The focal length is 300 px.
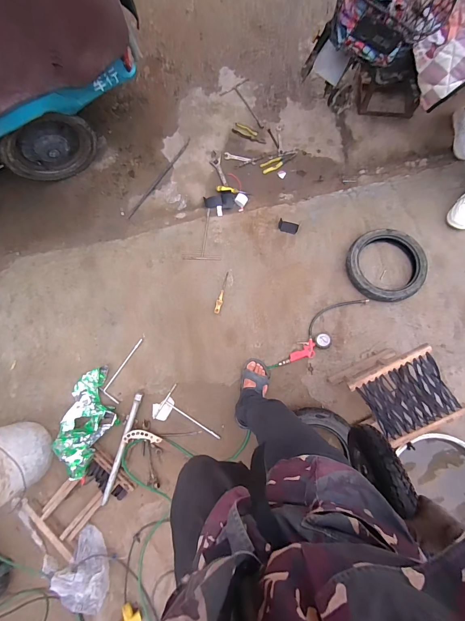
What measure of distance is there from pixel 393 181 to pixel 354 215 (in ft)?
0.941

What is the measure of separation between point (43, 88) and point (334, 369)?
1.552 m

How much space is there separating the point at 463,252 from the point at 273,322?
0.950 meters

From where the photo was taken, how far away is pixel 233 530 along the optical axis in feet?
1.309

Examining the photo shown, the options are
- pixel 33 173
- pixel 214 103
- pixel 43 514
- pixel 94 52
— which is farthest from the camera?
pixel 214 103

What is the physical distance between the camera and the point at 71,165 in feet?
4.919

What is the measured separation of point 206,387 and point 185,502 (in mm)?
634

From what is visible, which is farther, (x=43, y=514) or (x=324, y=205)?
(x=324, y=205)

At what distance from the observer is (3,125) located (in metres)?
1.155

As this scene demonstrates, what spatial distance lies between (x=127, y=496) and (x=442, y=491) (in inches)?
48.50

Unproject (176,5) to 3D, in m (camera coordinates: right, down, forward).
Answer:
(-0.305, -1.645, 1.610)

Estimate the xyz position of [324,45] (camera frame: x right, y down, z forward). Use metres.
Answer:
(0.350, -1.008, 1.132)

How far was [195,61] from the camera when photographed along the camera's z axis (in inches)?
62.45

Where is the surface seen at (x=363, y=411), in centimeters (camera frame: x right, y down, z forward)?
(55.1, 42.3, 125.5)

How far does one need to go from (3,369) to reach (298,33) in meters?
2.229

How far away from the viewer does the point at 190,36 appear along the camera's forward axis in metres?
1.607

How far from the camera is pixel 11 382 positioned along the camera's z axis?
1.337 meters

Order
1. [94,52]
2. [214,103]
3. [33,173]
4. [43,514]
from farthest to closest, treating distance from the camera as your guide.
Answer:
[214,103]
[33,173]
[43,514]
[94,52]

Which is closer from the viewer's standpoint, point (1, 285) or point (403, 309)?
point (403, 309)

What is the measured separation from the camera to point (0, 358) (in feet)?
4.585

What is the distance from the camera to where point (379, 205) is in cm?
148.0

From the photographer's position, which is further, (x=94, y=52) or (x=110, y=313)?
(x=110, y=313)

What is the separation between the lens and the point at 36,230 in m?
1.586
